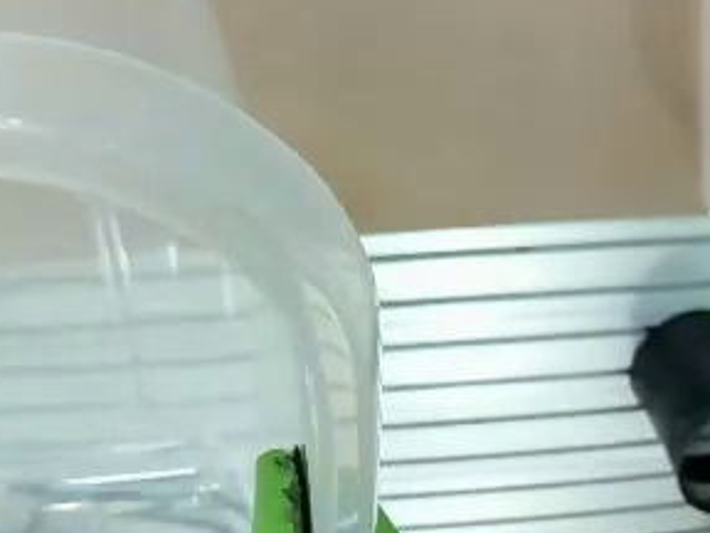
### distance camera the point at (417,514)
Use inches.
23.8in

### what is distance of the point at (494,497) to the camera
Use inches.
23.5in

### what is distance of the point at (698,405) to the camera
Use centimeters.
49.2cm

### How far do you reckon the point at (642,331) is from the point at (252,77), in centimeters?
33.0cm

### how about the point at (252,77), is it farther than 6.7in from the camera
yes

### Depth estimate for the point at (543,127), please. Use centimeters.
32.6cm

